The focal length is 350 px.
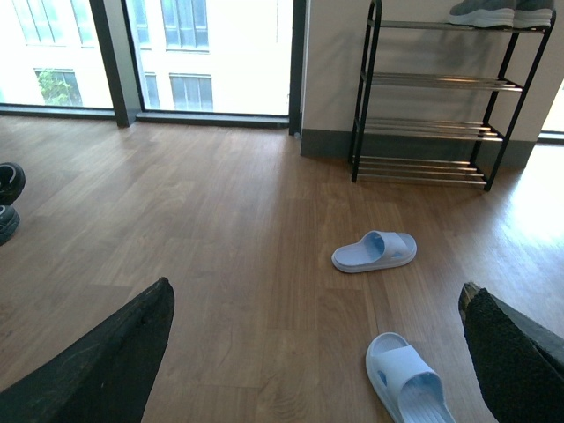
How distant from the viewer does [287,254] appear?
90.6 centimetres

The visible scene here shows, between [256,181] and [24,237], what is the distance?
0.711m

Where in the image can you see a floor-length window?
(212,53)

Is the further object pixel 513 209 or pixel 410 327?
pixel 513 209

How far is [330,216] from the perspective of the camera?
1061 mm

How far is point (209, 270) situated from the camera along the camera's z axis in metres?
0.852

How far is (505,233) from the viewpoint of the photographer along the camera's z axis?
992 millimetres

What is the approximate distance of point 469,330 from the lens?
0.304 ft

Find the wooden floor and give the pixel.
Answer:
(221, 229)

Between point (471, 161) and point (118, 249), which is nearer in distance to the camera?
point (118, 249)

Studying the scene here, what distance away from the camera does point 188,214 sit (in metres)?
1.061

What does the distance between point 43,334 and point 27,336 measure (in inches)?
1.19

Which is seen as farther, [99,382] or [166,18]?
[166,18]

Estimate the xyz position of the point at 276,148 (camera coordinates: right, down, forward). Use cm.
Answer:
(-2.3, -29.1, 150.7)

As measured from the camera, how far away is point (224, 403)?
58.5 centimetres

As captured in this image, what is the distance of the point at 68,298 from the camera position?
0.770m

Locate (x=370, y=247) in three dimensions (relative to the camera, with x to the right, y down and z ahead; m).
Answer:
(0.219, 0.076, 0.869)

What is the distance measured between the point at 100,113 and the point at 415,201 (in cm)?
168.9
